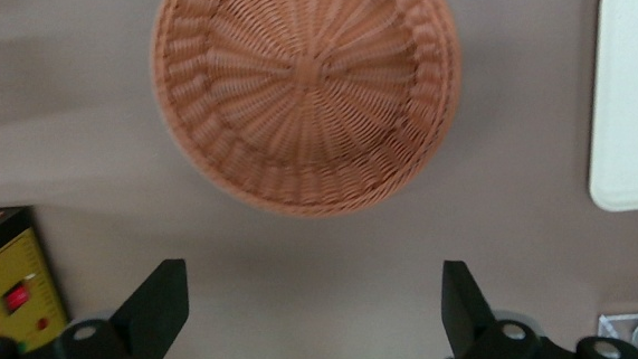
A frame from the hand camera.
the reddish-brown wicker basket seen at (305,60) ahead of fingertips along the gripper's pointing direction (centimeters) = 29.7
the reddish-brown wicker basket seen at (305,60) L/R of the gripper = left
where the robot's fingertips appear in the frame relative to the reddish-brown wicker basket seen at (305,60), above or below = below
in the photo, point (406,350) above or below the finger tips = below
